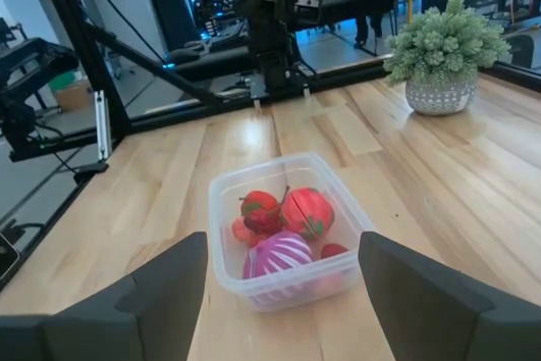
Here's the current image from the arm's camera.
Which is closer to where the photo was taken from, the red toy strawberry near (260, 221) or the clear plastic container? The clear plastic container
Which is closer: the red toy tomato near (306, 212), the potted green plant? The red toy tomato
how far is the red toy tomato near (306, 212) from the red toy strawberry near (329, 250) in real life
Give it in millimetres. 38 mm
